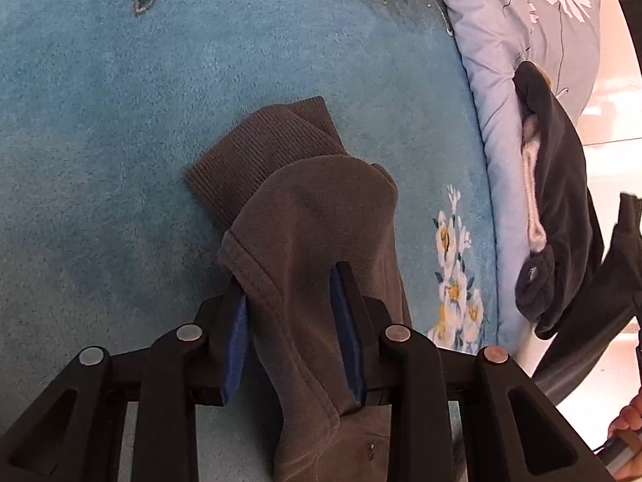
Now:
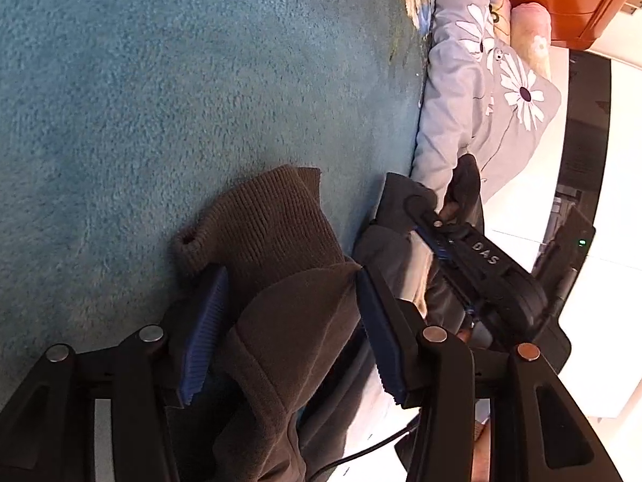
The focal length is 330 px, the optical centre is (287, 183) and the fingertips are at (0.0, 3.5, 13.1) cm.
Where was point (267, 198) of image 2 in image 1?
[258, 132]
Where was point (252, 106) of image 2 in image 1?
[234, 66]
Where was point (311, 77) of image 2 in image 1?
[289, 32]
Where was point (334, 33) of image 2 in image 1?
out of view
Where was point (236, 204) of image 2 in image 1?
[232, 141]
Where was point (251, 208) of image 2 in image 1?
[246, 142]
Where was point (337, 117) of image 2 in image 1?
[339, 58]
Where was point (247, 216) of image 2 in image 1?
[243, 150]
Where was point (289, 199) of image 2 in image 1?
[280, 129]
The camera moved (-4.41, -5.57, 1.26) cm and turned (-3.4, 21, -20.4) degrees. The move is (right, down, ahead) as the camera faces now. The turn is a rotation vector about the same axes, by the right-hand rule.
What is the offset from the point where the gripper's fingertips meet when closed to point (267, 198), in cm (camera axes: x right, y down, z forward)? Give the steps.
In image 1: (258, 132)
Lens distortion: small
Corrected for the turn = (258, 132) rotated by (3.4, -21, 20.4) degrees = (154, 75)
Disparity in y = 75 - 198 = -123 px
Pixels from centre = 75 - 183 = -108 px
Depth = (focal length · move down - pixels from centre · move ahead) / disparity = (330 · (-5.57) - (-108) · 1.26) / (-123) = (-1838.1 - (-136.08)) / (-123) = -1702.02 / (-123) = 13.8 cm
Right of the camera = (x - centre x) · depth / focal length = (267 - 287) · 13.8 / 330 = -0.8 cm
Down from the camera = (y - centre y) · depth / focal length = (198 - 183) · 13.8 / 330 = 0.6 cm
Offset = (right, down, depth) - fingertips = (-0.8, 0.6, 13.8) - (0.0, 3.5, 13.1) = (-0.8, -2.9, 0.7) cm
If I closed now, would that point be between the fingertips? no
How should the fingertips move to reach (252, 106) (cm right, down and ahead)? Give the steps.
In image 1: (234, 66)
Lens distortion: too large to triangulate
Depth ≈ 13.0 cm
Right of the camera = (x - centre x) · depth / focal length = (252 - 287) · 13.0 / 330 = -1.4 cm
Down from the camera = (y - centre y) · depth / focal length = (106 - 183) · 13.0 / 330 = -3.0 cm
Offset = (right, down, depth) - fingertips = (-1.4, -3.0, 13.0) - (0.0, 3.5, 13.1) = (-1.4, -6.5, -0.1) cm
If I closed now, would that point be between the fingertips? no
